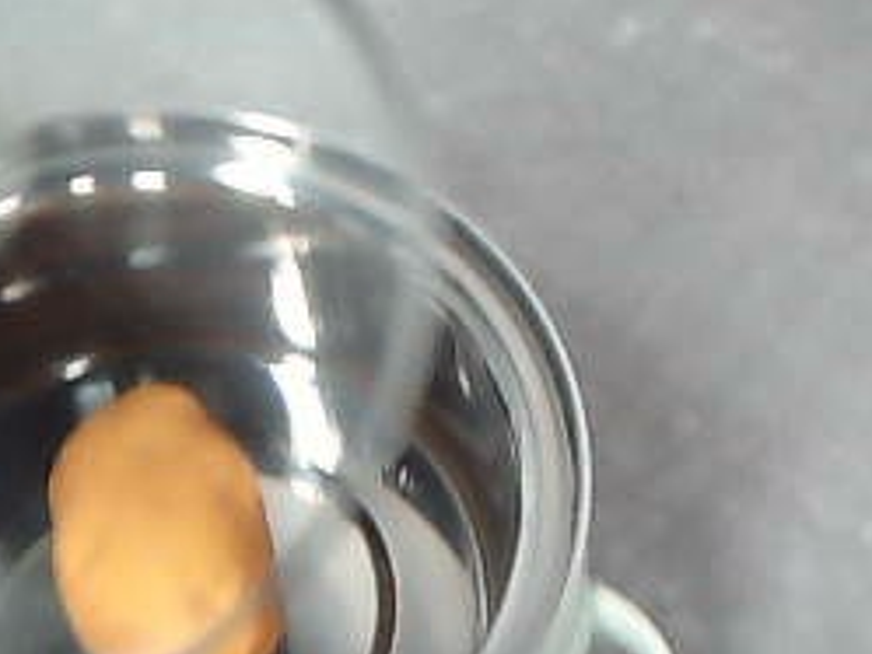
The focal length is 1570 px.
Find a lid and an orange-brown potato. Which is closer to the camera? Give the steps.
Lid: at (22, 501), depth ~ 48.9 cm
Orange-brown potato: at (162, 547), depth ~ 42.4 cm
Comparison: 42.4 < 48.9
Answer: orange-brown potato
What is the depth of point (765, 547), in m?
0.543
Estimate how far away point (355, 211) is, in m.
0.439
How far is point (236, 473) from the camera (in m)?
0.442
